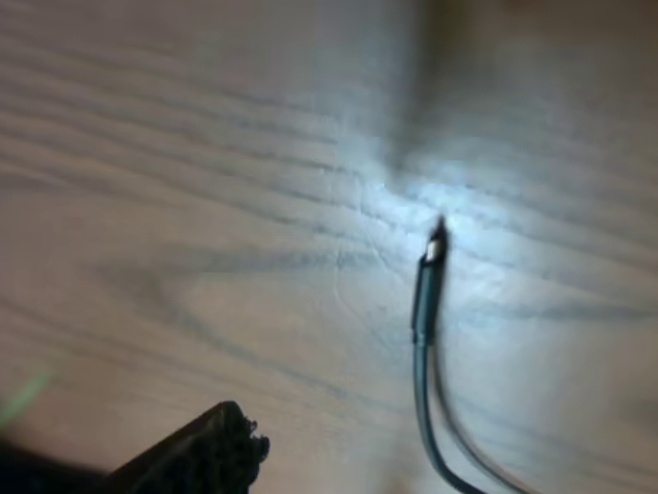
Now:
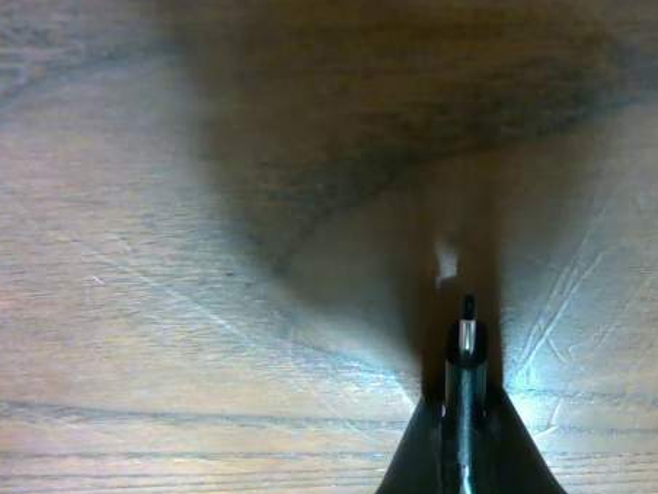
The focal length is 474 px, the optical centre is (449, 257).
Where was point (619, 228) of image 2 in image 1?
[572, 363]
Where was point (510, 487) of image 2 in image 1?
on the gripper
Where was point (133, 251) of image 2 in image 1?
[369, 319]
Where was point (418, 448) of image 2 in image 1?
on the gripper
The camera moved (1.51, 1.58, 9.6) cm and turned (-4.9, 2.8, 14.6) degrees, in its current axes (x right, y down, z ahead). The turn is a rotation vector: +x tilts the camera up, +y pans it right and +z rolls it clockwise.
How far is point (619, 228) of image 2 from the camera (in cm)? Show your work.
Same point in image 1: (572, 363)
Lens distortion: small
Corrected for the turn = (572, 363) rotated by (4.9, -2.8, -14.6) degrees = (563, 290)
Disparity in y = 290 − 228 = 62 px
Pixels from centre = 290 − 257 = 33 px
Depth = (focal length × move down − pixels from centre × move ahead) / disparity = (474 × 1.58 − 33 × 9.6) / 62 = (748.92 − 316.8) / 62 = 432.12 / 62 = 7.0 cm
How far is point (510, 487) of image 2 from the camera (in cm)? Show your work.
Same point in image 1: it moves with the camera, so can't triangulate
Estimated depth ≈ 6.1 cm
